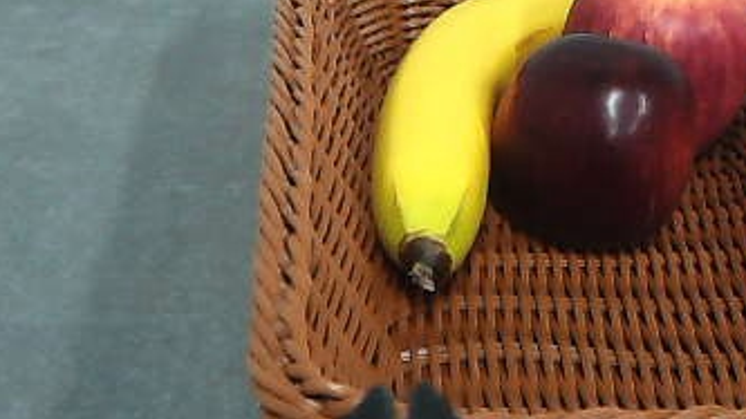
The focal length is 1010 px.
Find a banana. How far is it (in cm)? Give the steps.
Pixel: (442, 115)
Opposite edges: (389, 89), (490, 132)
Apparent size = sqrt((490 - 389)^2 + (132 - 89)^2) = 110 px
Physical size ≈ 3.8 cm
Depth = focal length * physical size / apparent size = 1010 * 3.8 / 110 = 34.9 cm
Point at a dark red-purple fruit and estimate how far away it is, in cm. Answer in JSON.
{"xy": [592, 140], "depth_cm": 30.2}
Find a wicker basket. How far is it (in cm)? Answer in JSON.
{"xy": [339, 305], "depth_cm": 24.9}
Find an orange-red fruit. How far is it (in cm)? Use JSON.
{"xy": [677, 14], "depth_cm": 33.8}
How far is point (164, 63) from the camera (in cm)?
45.9
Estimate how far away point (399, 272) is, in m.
0.306
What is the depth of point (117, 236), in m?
0.346
